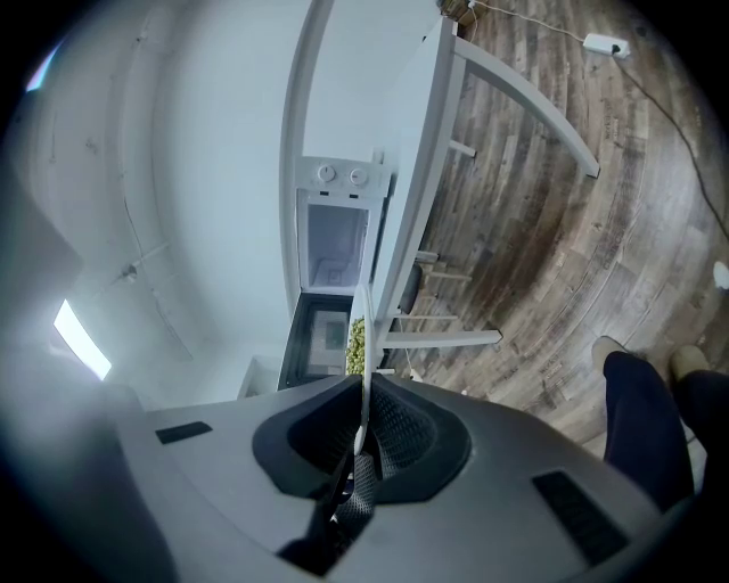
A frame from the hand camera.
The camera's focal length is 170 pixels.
Which one is closer to the lens, pixel (474,309) or pixel (257,252), in this image? Use a full sentence.
Weighing pixel (474,309) against pixel (257,252) for camera distance, the nearer is pixel (474,309).
Which one is closer to the lens, pixel (456,252) or pixel (311,281), in this image? Use a full sentence.
Weighing pixel (456,252) against pixel (311,281) for camera distance, the nearer is pixel (311,281).
Which one is closer to the lens, pixel (374,408) or pixel (245,229), in this image? Use a full sentence.
Weighing pixel (374,408) against pixel (245,229) for camera distance, the nearer is pixel (374,408).
